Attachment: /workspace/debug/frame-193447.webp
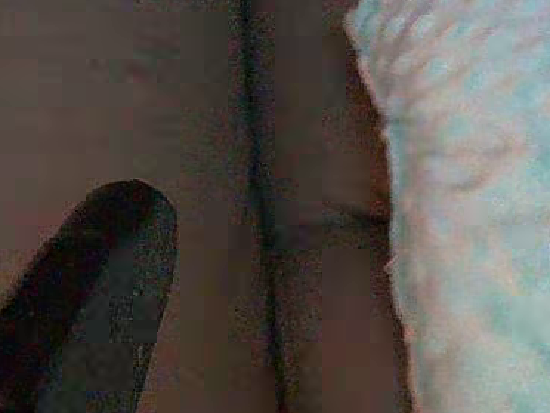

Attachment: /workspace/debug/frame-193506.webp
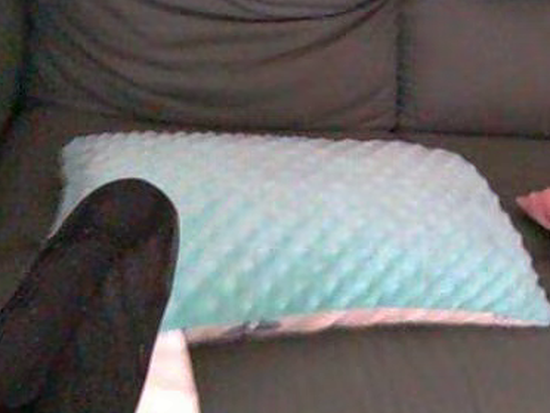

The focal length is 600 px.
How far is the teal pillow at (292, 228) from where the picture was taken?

48.1 cm

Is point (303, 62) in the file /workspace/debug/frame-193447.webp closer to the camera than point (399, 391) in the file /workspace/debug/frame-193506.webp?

Yes

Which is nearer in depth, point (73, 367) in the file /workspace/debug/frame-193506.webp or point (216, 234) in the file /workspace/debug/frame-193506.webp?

Point (73, 367) in the file /workspace/debug/frame-193506.webp

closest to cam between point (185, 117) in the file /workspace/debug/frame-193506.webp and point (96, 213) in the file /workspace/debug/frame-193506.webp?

Point (96, 213) in the file /workspace/debug/frame-193506.webp

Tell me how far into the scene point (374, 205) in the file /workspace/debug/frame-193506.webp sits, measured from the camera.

52.3 cm

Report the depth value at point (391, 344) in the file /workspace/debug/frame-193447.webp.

26.0 cm

